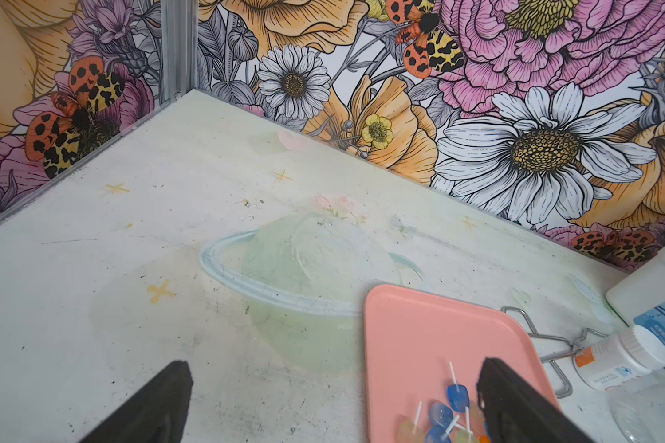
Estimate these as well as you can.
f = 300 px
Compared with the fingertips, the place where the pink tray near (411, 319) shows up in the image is higher.
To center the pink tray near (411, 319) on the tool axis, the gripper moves 3.3 inches right and 6.8 inches down.
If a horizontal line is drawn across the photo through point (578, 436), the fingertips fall above it.
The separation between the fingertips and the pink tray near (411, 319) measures 10.6 inches.
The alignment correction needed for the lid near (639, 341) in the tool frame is 12.9 inches right and 7.1 inches down.
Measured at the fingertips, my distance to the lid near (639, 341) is 16.2 inches.
